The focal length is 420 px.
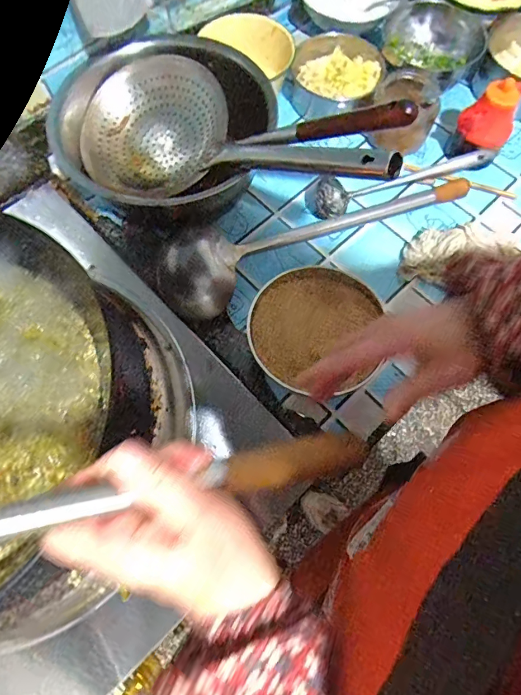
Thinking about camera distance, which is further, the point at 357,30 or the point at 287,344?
the point at 357,30

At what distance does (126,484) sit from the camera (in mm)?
207

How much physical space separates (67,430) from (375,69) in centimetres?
63.4

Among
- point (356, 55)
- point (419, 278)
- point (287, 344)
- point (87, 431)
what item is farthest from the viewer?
point (356, 55)

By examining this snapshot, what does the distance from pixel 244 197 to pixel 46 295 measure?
301 mm

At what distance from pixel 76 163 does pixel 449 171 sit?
0.50 meters

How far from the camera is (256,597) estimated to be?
22.1 centimetres

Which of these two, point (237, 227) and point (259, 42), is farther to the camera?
point (259, 42)

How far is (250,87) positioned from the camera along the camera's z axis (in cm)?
53.6

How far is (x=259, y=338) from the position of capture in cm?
45.8

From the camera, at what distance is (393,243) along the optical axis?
589mm

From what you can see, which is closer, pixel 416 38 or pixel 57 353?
pixel 57 353

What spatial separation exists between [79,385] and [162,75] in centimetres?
42.7

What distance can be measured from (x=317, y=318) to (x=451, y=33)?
0.53 meters

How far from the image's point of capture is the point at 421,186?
61.6 centimetres

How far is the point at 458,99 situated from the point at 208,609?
75.5 cm

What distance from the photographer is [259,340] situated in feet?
1.50

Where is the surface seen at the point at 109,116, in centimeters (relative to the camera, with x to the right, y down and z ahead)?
(-20.6, -31.5, 57.5)

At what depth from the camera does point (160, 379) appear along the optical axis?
1.554ft

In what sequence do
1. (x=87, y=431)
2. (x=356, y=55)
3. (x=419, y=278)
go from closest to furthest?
(x=87, y=431), (x=419, y=278), (x=356, y=55)

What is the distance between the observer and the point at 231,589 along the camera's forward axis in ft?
0.71

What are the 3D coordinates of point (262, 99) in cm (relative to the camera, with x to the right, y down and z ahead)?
(0.2, -31.3, 53.1)

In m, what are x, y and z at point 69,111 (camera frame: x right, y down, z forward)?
(-0.238, -0.295, 0.526)
